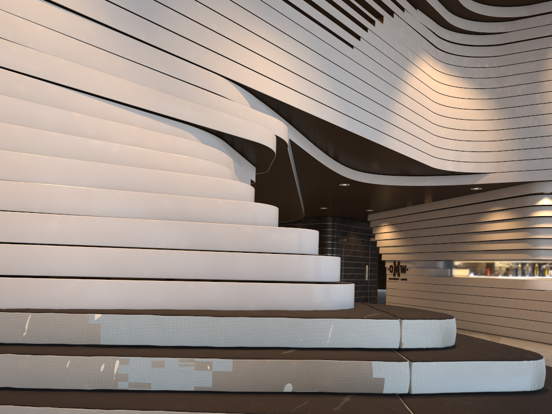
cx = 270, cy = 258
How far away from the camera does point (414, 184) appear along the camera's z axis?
8.46 m

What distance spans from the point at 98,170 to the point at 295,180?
15.2ft

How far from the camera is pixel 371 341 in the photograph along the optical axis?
2567mm

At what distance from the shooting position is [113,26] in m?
3.46

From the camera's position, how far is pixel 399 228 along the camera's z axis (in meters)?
11.7

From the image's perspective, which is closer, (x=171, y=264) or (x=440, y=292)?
(x=171, y=264)

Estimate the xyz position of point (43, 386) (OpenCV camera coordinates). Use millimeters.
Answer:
(-1066, 604, 2235)

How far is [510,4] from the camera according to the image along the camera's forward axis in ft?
25.5

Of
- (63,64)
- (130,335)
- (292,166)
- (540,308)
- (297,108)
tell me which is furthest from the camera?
(540,308)

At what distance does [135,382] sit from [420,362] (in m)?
1.39

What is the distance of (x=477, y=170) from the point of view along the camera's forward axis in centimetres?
805

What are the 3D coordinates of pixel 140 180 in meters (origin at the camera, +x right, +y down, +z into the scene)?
(-0.85, -0.51, 3.11)

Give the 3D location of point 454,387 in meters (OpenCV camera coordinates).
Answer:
(0.92, 0.65, 2.37)

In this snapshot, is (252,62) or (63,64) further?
(252,62)

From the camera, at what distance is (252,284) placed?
2816 mm

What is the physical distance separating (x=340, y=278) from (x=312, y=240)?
1067 centimetres

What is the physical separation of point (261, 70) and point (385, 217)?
26.7 ft

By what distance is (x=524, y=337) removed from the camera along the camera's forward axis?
28.1 feet

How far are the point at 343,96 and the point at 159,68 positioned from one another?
2686 millimetres

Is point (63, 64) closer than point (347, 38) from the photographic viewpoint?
Yes

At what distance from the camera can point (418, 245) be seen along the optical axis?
11103 mm

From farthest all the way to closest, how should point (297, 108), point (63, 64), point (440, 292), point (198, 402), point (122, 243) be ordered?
point (440, 292) → point (297, 108) → point (63, 64) → point (122, 243) → point (198, 402)

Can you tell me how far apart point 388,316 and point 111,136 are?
2218mm
